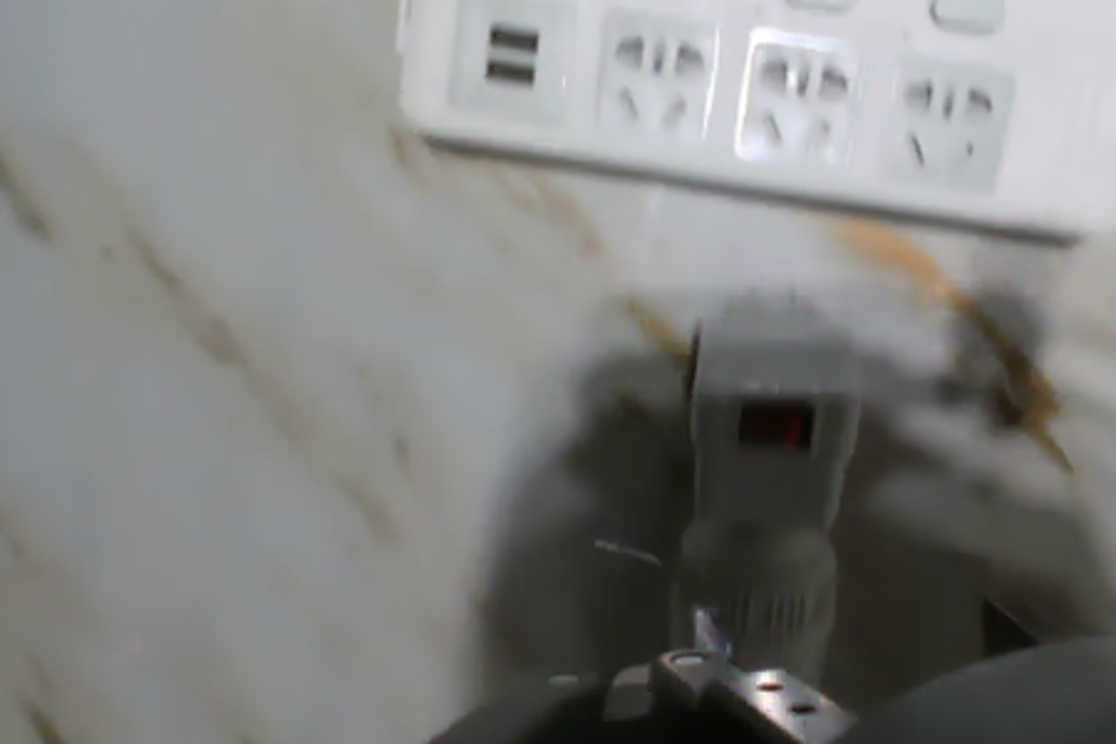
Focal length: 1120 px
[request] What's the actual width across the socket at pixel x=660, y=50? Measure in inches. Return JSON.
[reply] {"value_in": 1.3}
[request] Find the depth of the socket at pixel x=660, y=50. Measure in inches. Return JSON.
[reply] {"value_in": 12.5}
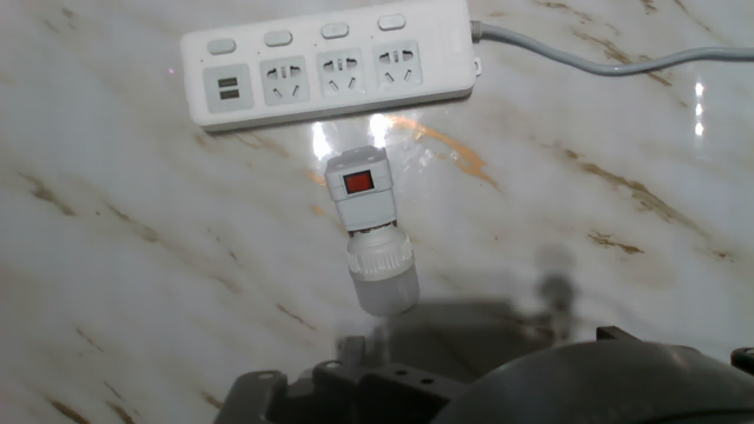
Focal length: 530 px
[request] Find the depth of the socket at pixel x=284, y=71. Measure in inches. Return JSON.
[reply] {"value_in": 15.3}
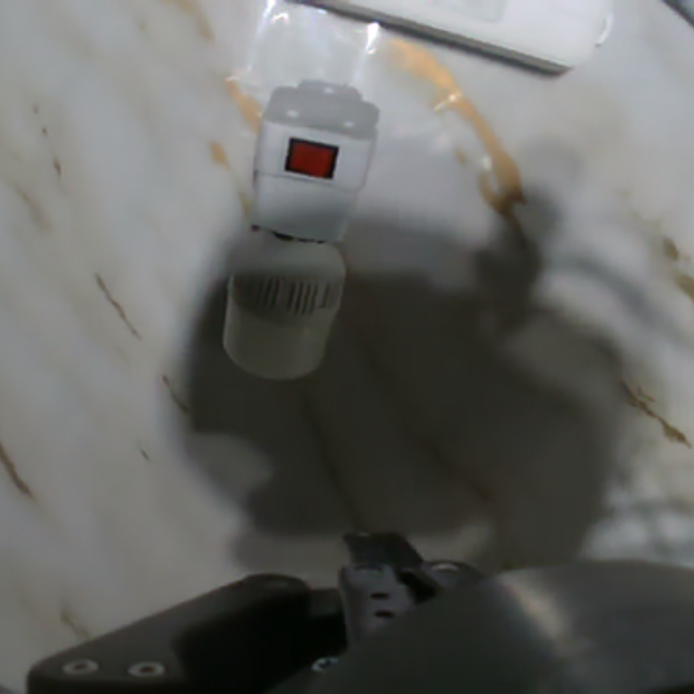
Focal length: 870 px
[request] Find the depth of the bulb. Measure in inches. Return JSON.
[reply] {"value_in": 14.0}
